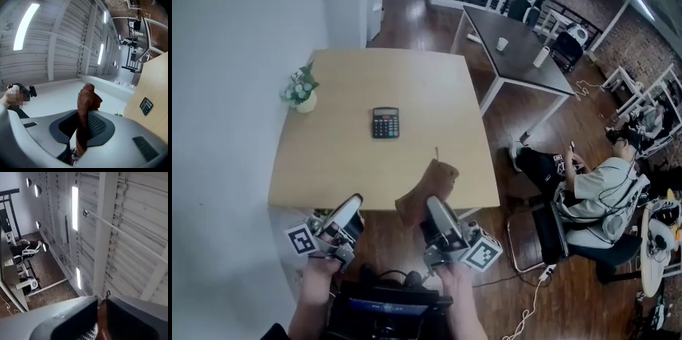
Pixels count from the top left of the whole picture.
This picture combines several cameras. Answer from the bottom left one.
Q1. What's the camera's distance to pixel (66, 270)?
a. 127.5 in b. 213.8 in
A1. b

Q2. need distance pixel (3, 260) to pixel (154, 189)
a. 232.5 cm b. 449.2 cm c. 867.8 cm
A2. a

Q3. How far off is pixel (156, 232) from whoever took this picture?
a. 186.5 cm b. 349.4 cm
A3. a

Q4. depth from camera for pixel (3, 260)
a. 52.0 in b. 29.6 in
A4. a

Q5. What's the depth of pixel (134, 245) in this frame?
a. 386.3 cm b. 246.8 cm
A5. b

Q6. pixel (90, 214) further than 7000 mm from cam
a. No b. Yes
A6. a

